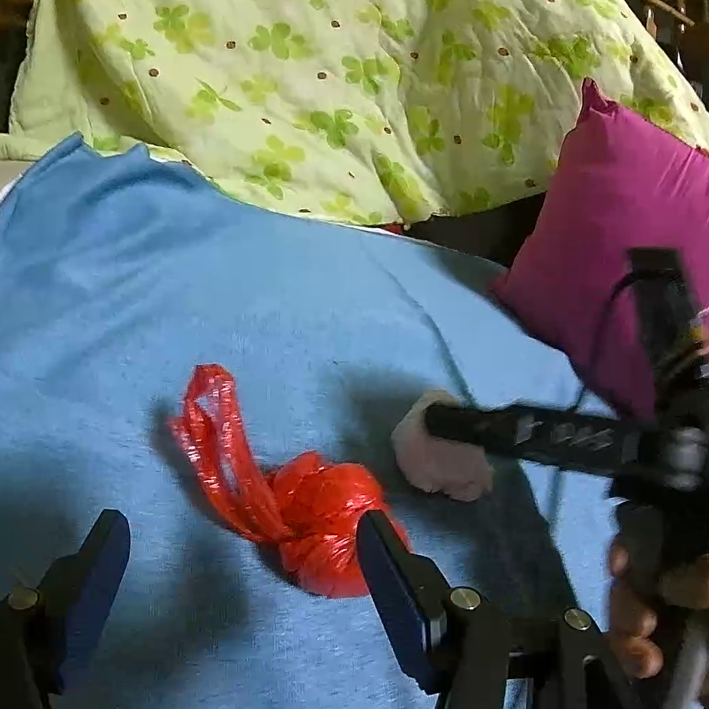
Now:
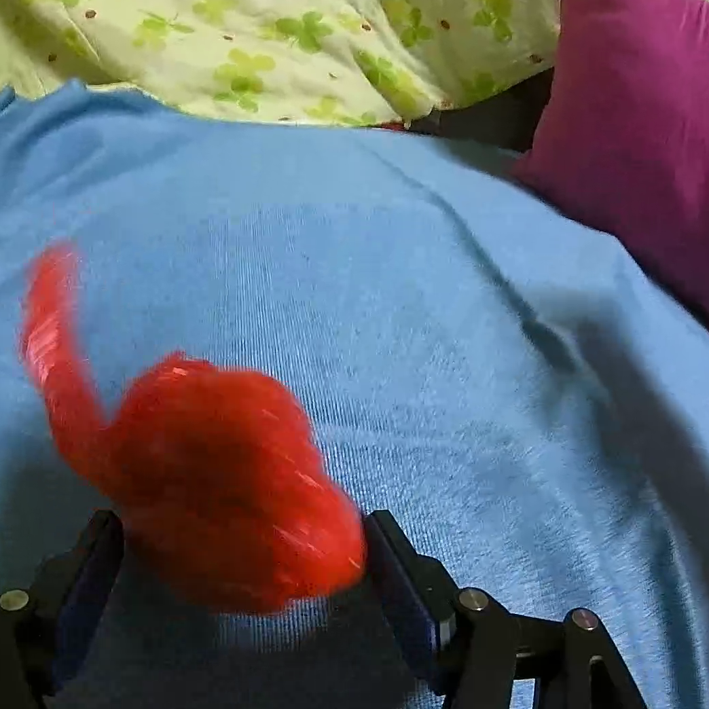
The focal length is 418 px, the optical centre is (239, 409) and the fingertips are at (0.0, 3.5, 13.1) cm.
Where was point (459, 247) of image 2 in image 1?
[439, 364]
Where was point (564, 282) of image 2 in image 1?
[516, 395]
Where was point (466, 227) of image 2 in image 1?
[447, 347]
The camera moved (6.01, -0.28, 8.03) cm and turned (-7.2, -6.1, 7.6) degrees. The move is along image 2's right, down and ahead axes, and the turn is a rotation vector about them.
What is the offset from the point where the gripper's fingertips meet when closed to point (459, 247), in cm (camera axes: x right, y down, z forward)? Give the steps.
In image 1: (439, 364)
Lens distortion: too large to triangulate
Depth by eye ≈ 21.2 cm
Right of the camera ≈ 13.2 cm
Down from the camera ≈ -9.7 cm
From the fingertips = (right, down, depth) − fingertips = (13.2, -9.7, 21.2) − (0.0, 3.5, 13.1) = (13.2, -13.2, 8.1) cm
Between the fingers? no
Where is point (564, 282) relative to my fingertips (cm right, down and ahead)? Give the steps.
In image 1: (516, 395)
Lens distortion: too large to triangulate
Depth by eye ≈ 19.1 cm
Right of the camera ≈ 20.1 cm
Down from the camera ≈ -7.9 cm
From the fingertips = (right, down, depth) − fingertips = (20.1, -7.9, 19.1) − (0.0, 3.5, 13.1) = (20.1, -11.4, 6.0) cm
Between the fingers? no
